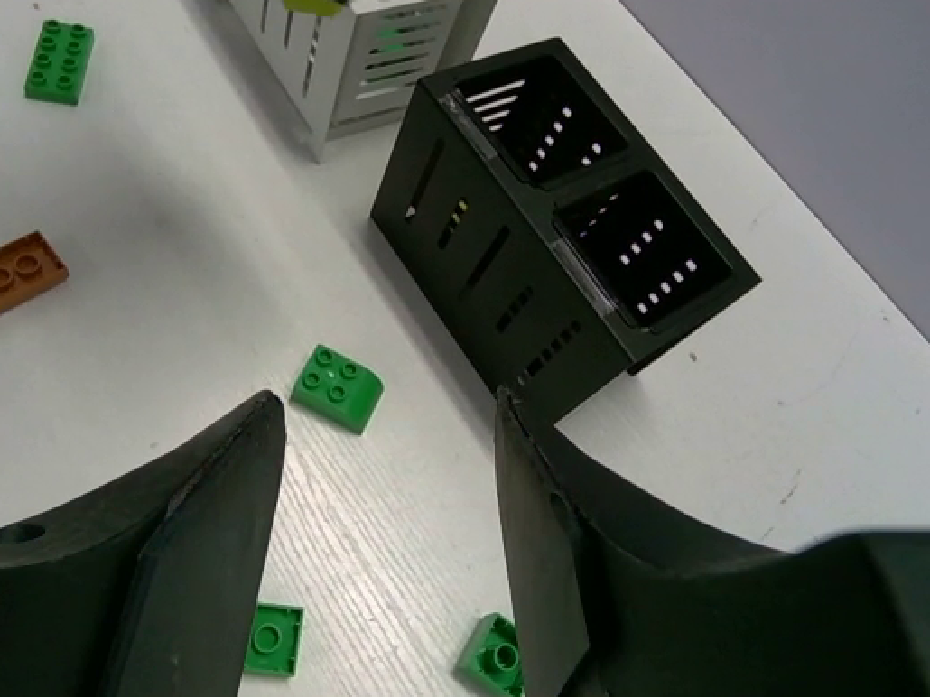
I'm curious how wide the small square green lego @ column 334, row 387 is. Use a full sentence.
The span of the small square green lego @ column 334, row 387 from edge to edge is 4.6 centimetres.
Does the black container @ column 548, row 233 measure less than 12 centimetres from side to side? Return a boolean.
False
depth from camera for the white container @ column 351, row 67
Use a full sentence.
Seen from the camera, the white container @ column 351, row 67 lies at a depth of 42.8 centimetres.
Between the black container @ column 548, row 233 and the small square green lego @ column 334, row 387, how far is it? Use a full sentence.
The small square green lego @ column 334, row 387 and the black container @ column 548, row 233 sit about 14.7 centimetres from each other.
